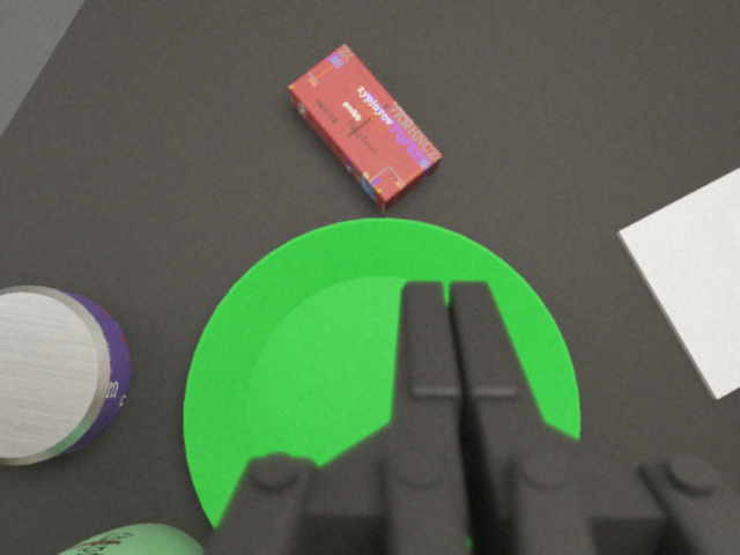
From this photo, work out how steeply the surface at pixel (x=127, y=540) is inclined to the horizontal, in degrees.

88 deg

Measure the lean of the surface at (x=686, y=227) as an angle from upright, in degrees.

90 deg

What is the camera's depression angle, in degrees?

82 deg

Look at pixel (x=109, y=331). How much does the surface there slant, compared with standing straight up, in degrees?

0 deg

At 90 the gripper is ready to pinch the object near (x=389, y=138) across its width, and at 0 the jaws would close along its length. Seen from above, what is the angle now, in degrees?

50 deg

